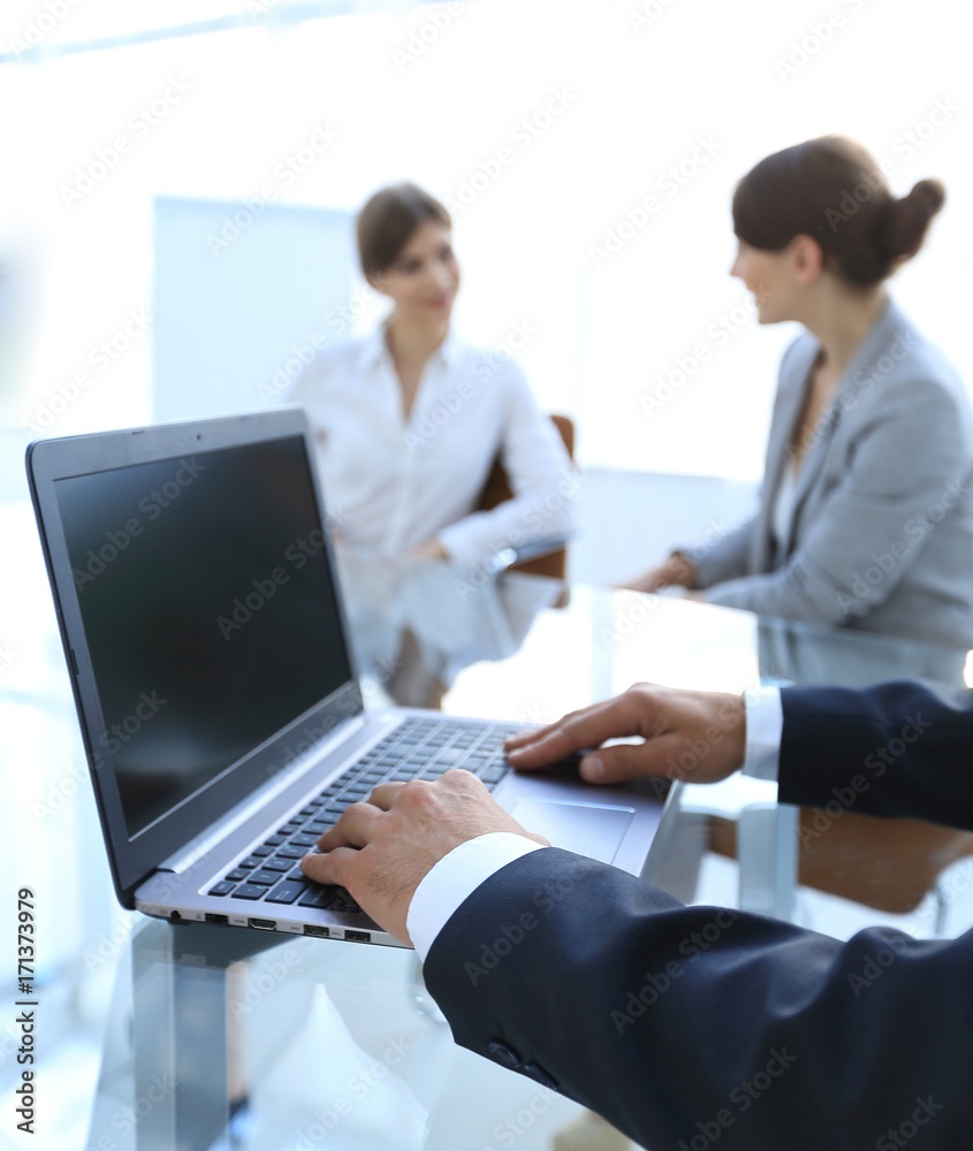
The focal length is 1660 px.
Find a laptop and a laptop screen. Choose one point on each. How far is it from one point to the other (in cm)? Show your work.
Laptop: pixel (248, 680), depth ≈ 99.9 cm
Laptop screen: pixel (199, 612), depth ≈ 95.5 cm
Difference across the image ≈ 4.7 cm
Depth difference = 99.9 - 95.5 = 4.4 cm
Total distance = √(difference across the image² + depth difference²) = √(4.7² + 4.4²) = 6.4 cm
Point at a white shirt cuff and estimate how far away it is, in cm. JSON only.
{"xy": [458, 882], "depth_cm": 78.3}
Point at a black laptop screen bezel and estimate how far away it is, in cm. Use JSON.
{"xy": [75, 643], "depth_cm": 83.4}
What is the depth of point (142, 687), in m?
0.89
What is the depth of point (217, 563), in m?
0.98
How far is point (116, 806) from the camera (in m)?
0.85
